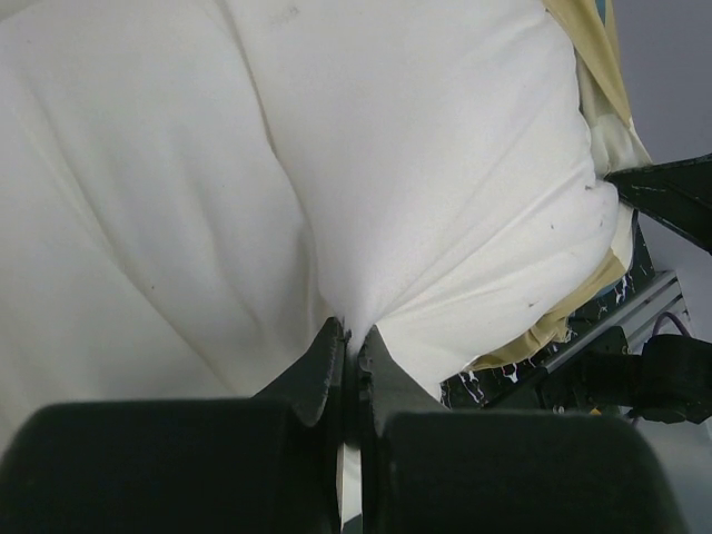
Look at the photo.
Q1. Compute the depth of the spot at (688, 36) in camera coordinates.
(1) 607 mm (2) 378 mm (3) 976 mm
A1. 1

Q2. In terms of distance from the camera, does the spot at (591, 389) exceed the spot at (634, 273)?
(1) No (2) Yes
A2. 1

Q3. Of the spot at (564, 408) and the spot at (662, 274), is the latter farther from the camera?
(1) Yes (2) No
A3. 1

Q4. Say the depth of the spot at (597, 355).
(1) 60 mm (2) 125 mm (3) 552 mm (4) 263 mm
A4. 3

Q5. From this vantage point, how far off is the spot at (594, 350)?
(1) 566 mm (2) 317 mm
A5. 1

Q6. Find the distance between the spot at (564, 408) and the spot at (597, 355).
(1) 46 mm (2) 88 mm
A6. 2

